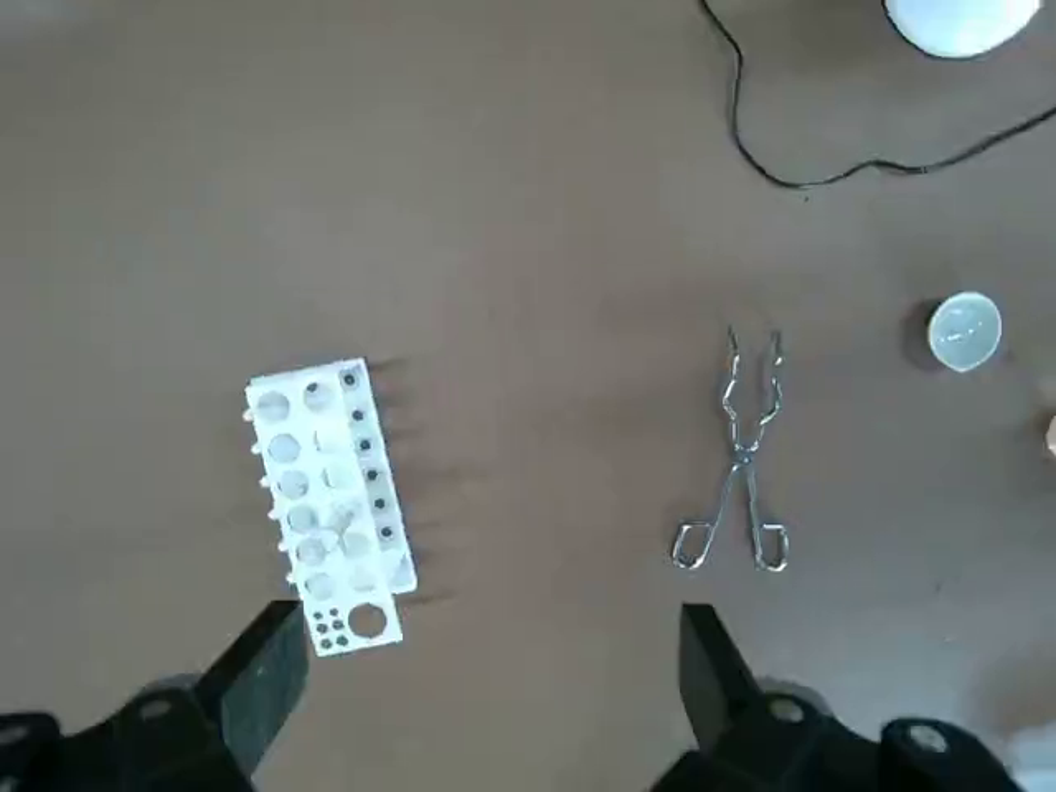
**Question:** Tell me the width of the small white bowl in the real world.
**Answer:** About 0.067 m

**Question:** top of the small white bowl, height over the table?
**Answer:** About 0.024 m

